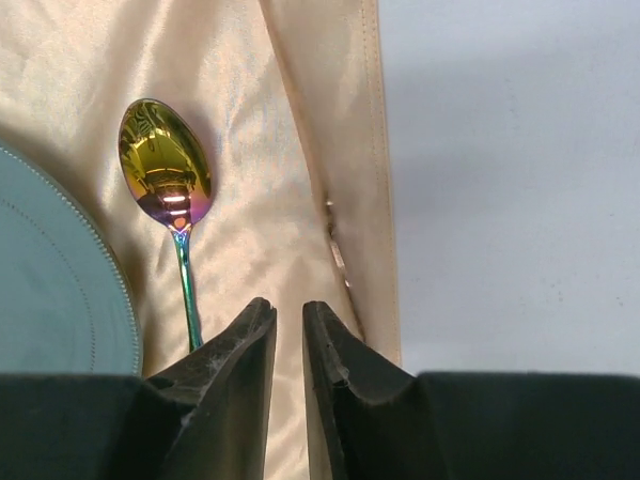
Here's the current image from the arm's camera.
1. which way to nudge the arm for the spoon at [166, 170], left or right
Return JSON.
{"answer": "left"}
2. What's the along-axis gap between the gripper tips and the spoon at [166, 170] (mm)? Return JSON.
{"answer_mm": 71}
